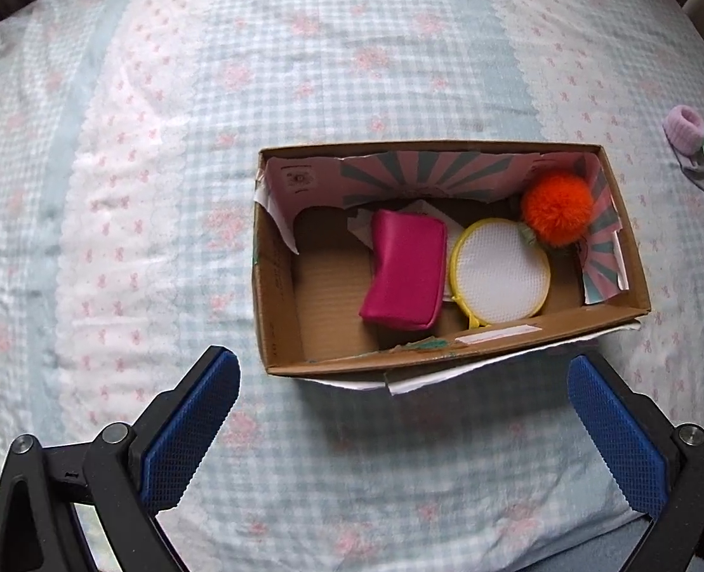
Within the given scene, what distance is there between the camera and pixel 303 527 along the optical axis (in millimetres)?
326

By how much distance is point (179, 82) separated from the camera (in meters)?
0.422

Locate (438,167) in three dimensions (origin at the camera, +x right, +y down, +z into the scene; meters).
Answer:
(0.075, -0.104, 0.327)

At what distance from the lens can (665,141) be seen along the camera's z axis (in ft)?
1.305

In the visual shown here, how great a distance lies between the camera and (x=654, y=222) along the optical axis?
0.380 metres

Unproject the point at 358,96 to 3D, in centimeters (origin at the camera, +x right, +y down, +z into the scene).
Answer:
(0.3, -21.7, 41.3)

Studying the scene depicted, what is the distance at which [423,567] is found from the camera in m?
0.311

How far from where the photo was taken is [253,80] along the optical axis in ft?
1.370

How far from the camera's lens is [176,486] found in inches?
3.17

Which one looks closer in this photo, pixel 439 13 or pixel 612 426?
pixel 612 426

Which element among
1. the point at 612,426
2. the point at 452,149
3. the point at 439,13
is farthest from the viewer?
the point at 439,13

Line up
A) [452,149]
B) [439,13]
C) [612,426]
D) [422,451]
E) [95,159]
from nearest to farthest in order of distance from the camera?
[612,426], [452,149], [422,451], [95,159], [439,13]

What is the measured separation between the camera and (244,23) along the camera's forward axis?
1.437 ft

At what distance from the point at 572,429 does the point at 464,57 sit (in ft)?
1.509

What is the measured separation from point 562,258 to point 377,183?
21.0 centimetres

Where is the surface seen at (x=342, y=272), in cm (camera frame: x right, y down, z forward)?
(-0.9, -1.3, 37.1)

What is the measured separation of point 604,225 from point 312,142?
313 mm

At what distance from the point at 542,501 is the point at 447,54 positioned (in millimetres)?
536

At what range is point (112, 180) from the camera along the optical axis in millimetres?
398

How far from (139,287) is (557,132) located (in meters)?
0.514

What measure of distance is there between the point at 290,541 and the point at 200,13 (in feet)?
2.212

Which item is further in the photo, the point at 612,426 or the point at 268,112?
the point at 268,112

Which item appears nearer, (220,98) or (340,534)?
(340,534)
